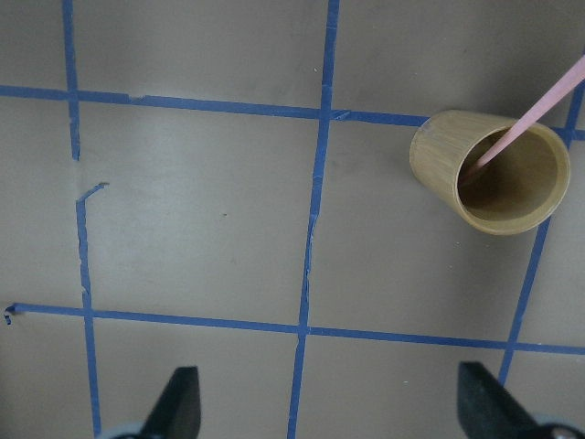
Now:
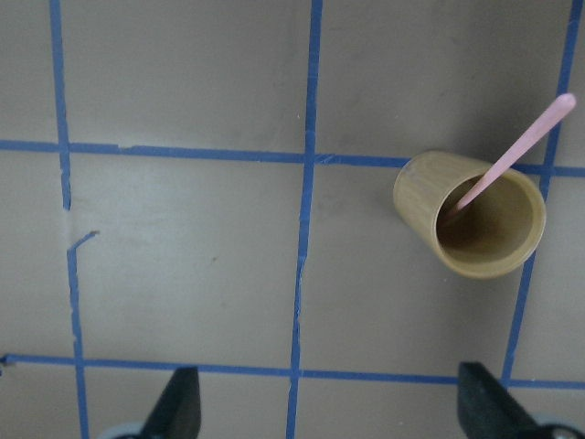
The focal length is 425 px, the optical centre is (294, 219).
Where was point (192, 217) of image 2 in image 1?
[203, 171]
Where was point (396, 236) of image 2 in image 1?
[410, 196]
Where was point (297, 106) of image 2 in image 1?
[314, 57]
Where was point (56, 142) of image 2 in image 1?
[64, 89]
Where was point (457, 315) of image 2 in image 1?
[467, 277]
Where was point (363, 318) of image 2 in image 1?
[372, 278]
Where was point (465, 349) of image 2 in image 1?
[473, 312]
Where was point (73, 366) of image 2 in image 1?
[82, 317]
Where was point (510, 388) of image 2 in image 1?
[515, 351]
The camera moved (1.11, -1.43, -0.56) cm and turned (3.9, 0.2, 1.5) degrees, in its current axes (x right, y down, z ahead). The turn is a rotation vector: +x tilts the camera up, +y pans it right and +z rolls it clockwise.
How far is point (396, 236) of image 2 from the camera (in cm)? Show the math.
Match in image 1: (410, 196)
Lens distortion: small
Corrected for the turn = (410, 196) rotated by (-3.9, -0.2, -1.5) degrees = (408, 222)
Parallax in y = 222 - 236 = -14 px
Pixels from centre = 222 - 219 = 3 px
Depth = (focal length * move down - pixels from centre * move ahead) / parallax = (425 * (-1.43) - 3 * (-0.56)) / (-14) = (-607.75 - (-1.68)) / (-14) = -606.07 / (-14) = 43.3 cm
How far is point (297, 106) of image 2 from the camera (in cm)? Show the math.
Match in image 1: (314, 57)
Lens distortion: small
Corrected for the turn = (314, 57) rotated by (-3.9, -0.2, -1.5) degrees = (308, 89)
Parallax in y = 89 - 106 = -17 px
Pixels from centre = 89 - 219 = -130 px
Depth = (focal length * move down - pixels from centre * move ahead) / parallax = (425 * (-1.43) - (-130) * (-0.56)) / (-17) = (-607.75 - 72.8) / (-17) = -680.55 / (-17) = 40.0 cm
